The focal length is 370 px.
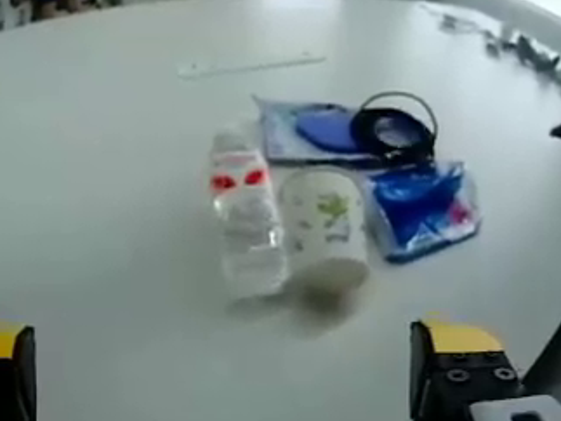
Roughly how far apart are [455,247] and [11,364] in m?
0.360

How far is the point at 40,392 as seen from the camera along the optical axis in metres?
0.186

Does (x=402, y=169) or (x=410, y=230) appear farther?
(x=402, y=169)

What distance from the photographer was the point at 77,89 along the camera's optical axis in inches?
18.85

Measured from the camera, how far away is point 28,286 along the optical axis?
9.49 inches

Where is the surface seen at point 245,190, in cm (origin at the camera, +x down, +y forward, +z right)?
(-1.5, 28.0, -2.6)

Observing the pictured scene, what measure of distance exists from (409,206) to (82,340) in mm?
300

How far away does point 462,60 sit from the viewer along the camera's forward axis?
0.815 m

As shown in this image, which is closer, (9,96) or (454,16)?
(9,96)

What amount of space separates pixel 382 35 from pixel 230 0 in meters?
0.462

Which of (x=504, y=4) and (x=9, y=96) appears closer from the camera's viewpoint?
(x=9, y=96)

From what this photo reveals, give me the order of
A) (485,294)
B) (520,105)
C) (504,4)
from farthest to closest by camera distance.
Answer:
(504,4) → (520,105) → (485,294)

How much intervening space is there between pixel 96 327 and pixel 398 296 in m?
0.235

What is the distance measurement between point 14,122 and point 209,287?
378mm

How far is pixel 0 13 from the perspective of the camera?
1.610 metres

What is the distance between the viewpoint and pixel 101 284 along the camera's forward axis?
0.848 ft

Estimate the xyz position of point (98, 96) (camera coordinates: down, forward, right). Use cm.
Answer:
(-16.4, 46.9, -26.1)

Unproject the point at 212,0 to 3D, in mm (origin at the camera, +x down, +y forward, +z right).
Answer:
(-613, 947, -180)

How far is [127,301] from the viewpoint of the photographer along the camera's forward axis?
9.96 inches

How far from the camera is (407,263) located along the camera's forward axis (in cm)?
31.7

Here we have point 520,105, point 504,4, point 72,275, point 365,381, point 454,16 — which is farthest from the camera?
point 504,4

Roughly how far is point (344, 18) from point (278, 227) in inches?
34.52

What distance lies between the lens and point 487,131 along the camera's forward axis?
1.748ft
